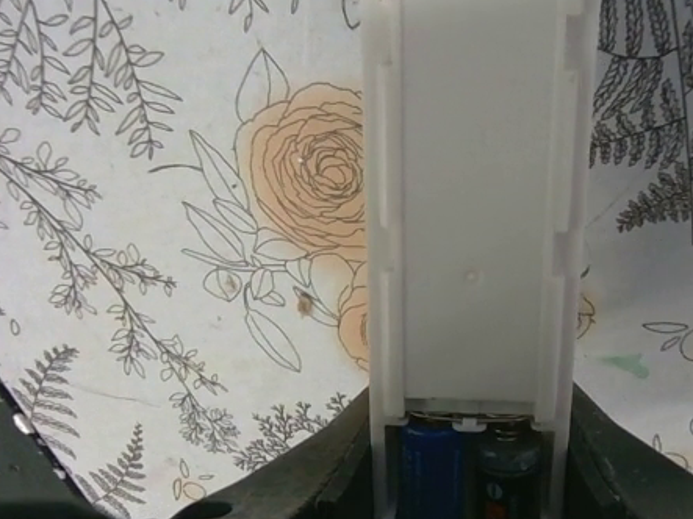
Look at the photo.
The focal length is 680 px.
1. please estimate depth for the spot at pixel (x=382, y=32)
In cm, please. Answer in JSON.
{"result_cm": 8.2}
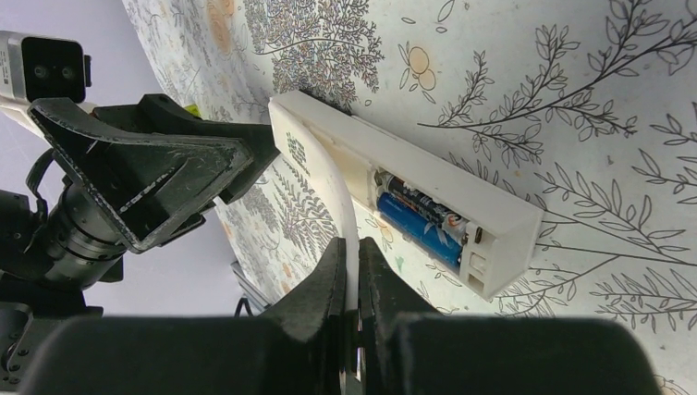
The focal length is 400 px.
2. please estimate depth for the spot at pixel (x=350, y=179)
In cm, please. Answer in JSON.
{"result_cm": 17.3}
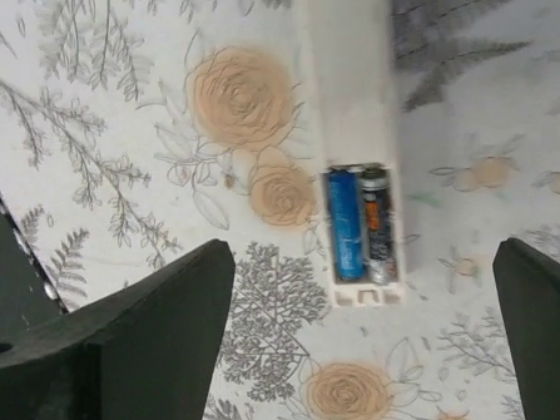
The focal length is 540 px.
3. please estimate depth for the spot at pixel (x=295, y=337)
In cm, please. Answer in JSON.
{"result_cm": 25.0}
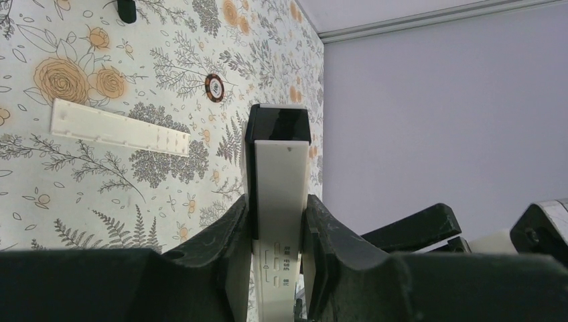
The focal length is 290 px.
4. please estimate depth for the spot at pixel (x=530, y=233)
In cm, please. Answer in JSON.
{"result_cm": 16.2}
